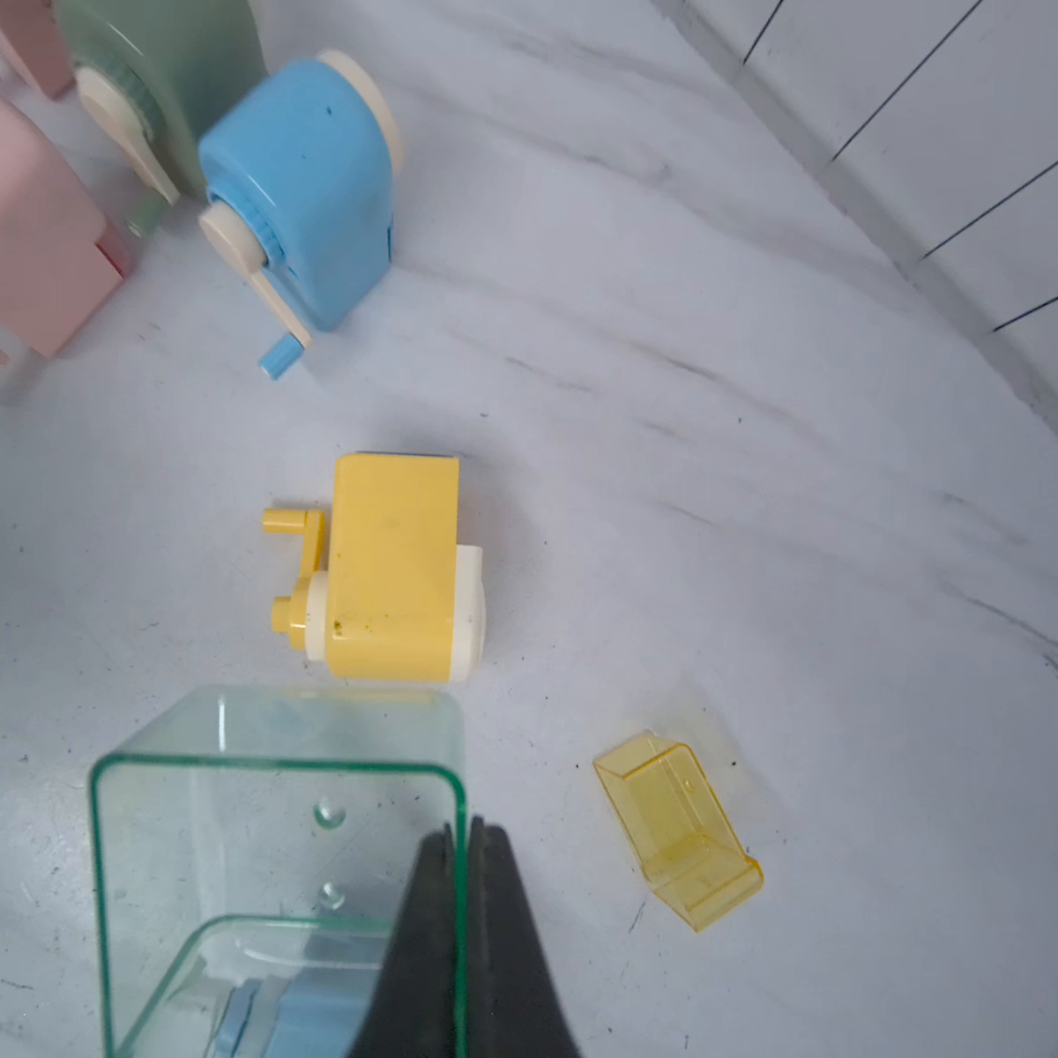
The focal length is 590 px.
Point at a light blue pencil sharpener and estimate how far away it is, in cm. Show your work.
Pixel: (304, 148)
Endpoints: (217, 250), (396, 173)
Apparent size = √((396 - 217)² + (250 - 173)²) = 195 px
Physical size ≈ 7.6 cm
Distance = focal length · physical size / apparent size = 590 · 7.6 / 195 = 23.0 cm
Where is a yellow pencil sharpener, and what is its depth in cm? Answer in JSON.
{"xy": [381, 614], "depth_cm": 23.0}
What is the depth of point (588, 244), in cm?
31.4
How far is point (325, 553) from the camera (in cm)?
27.3
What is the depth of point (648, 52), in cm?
33.6
